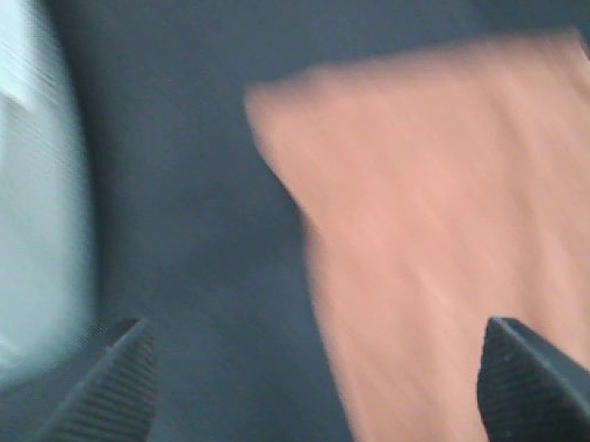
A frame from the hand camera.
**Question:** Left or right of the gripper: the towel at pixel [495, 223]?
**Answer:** Going by the photo, right.

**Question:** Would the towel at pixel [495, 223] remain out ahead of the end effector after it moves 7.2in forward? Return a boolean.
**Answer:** true

